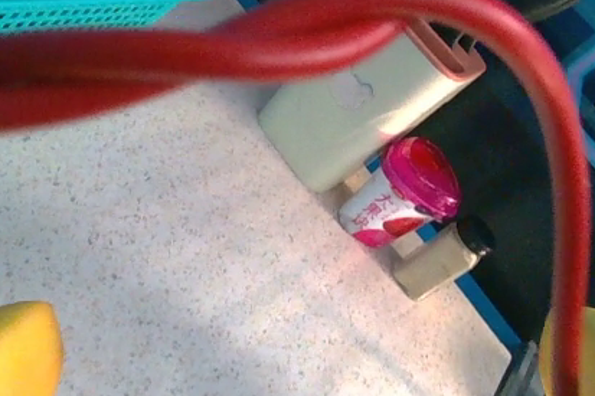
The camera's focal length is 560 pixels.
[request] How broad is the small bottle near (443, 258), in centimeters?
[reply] 4.6 centimeters.
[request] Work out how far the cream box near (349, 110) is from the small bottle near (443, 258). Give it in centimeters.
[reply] 18.0 centimeters.
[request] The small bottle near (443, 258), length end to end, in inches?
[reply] 4.5 inches.
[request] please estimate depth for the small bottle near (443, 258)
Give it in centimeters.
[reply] 57.2 centimeters.
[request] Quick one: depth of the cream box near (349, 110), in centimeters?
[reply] 56.2 centimeters.
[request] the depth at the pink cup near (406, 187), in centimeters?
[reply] 54.5 centimeters.
